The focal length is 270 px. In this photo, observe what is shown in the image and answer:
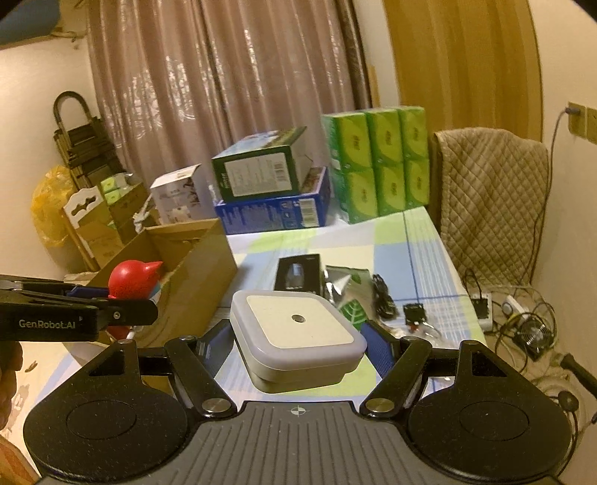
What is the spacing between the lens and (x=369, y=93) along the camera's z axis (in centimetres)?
128.5

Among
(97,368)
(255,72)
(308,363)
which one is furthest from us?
(255,72)

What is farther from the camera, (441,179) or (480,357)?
(441,179)

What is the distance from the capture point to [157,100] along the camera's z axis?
4.778 feet

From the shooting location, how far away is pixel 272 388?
0.339 ft

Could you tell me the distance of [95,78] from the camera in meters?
1.375

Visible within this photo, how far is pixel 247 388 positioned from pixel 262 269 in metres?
0.284

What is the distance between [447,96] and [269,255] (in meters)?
0.652

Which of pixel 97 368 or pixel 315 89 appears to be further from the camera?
pixel 315 89

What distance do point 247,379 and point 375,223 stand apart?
1.543ft

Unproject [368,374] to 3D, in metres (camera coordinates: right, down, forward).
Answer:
(0.093, 0.153, 0.338)

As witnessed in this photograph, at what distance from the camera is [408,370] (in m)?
0.072

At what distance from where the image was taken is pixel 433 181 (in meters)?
0.714

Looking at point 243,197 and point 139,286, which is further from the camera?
point 243,197

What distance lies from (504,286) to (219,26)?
1.908 metres

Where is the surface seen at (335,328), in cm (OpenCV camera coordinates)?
(1.7, 3.2, 12.3)

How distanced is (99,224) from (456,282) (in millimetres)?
1478

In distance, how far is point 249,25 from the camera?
1.159 metres

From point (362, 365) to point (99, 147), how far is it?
7.358 feet

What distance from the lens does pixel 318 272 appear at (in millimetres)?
475

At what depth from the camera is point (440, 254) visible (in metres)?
0.512

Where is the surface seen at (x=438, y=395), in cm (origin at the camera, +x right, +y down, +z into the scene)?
(3.5, 3.4, 5.6)

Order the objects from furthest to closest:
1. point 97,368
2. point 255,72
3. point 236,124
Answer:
1. point 236,124
2. point 255,72
3. point 97,368
